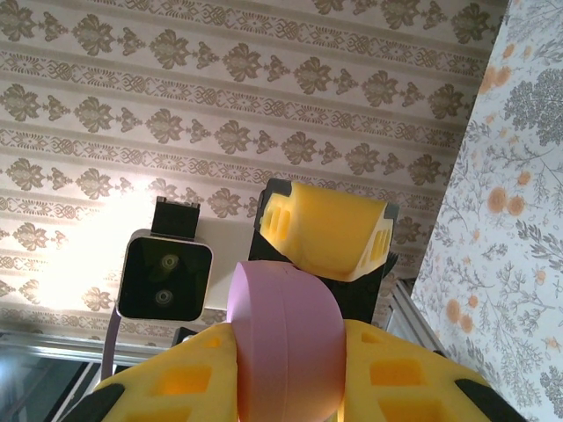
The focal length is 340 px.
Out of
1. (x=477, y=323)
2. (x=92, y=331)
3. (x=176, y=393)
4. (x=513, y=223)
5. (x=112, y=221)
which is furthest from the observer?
(x=92, y=331)

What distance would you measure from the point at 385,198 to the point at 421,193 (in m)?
0.080

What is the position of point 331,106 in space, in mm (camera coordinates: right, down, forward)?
(93, -206, 680)

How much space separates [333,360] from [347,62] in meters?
0.664

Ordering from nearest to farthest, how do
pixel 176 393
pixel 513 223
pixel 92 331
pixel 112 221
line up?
pixel 176 393 → pixel 513 223 → pixel 112 221 → pixel 92 331

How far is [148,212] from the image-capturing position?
738 millimetres

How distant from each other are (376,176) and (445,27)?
1.001 feet

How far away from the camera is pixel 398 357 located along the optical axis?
0.072m

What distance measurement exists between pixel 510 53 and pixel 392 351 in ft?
2.090

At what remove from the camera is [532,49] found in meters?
0.492

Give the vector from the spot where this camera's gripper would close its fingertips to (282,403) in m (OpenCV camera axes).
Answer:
(-0.001, 0.007, -0.019)

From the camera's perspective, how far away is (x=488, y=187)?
54.3 centimetres

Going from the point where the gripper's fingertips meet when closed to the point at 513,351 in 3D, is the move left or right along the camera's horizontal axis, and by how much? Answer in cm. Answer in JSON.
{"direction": "right", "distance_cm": 30.1}

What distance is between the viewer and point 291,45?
2.098 feet

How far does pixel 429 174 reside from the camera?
28.86 inches

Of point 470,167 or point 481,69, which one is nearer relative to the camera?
point 470,167

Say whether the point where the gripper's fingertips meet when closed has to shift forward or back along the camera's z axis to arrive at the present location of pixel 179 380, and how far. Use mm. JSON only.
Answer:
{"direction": "back", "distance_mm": 22}

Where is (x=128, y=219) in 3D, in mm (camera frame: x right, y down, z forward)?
(-336, 19, 741)

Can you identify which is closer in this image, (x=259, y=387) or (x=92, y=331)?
(x=259, y=387)

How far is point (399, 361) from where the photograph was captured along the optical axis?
0.071 metres

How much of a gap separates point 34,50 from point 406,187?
772mm

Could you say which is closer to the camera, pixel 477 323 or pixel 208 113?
pixel 477 323

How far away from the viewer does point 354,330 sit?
0.281 ft

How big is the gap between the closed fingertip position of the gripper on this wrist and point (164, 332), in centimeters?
84.8

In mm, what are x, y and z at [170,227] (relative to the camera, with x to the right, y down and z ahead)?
(-57, 8, 171)

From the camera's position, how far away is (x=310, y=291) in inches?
3.54

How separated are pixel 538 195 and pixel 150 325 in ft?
2.700
